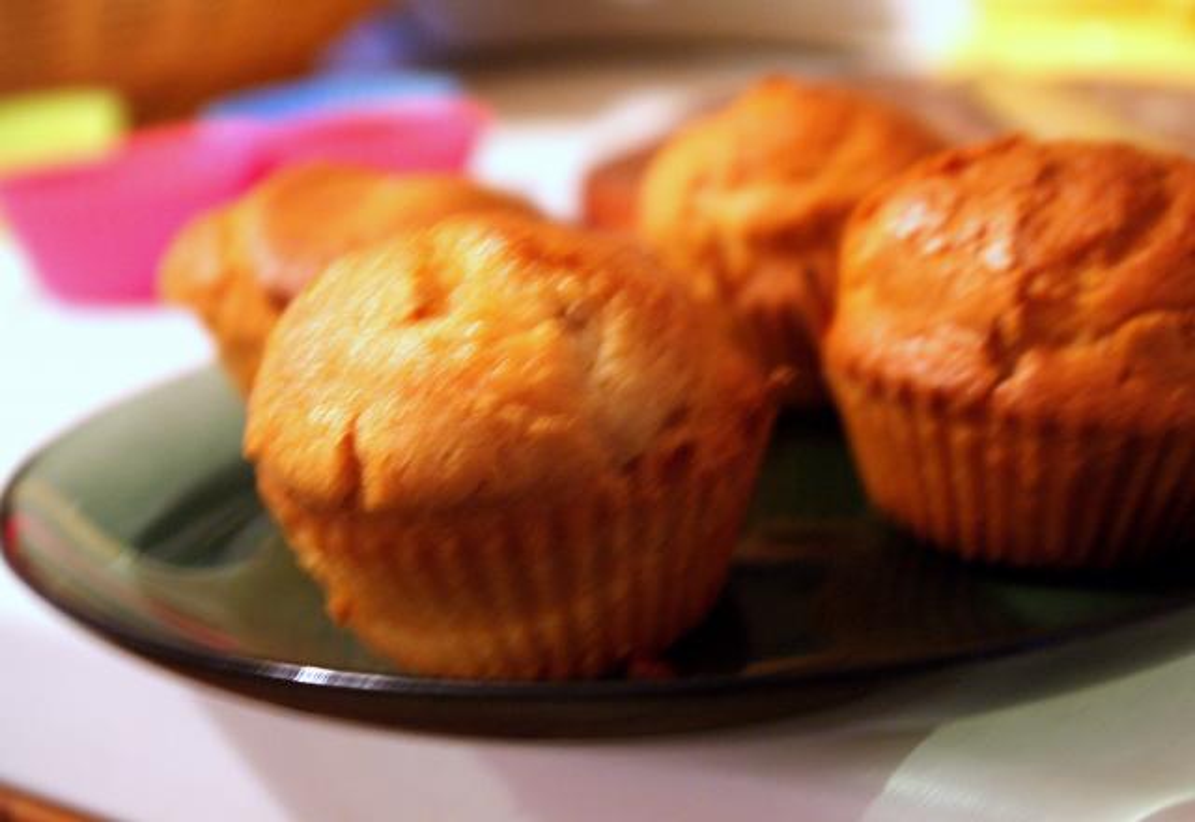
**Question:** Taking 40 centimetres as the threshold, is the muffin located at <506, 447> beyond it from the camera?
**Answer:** no

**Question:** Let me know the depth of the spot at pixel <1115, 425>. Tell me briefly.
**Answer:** Depth: 30.0 centimetres.

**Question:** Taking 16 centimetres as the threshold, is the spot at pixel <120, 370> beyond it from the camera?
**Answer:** yes

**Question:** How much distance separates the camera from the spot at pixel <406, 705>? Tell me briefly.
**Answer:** Roughly 27.6 centimetres.

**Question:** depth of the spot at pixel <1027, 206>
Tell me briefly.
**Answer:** Close to 30.6 centimetres.

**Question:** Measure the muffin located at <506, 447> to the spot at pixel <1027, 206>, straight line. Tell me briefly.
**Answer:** Around 8.8 centimetres.

